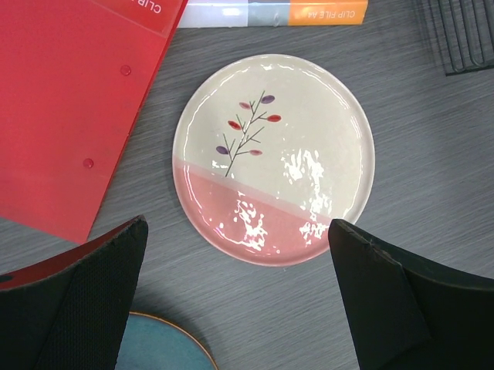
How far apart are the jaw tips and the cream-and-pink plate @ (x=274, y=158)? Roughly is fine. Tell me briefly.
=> About 168 millimetres from the cream-and-pink plate.
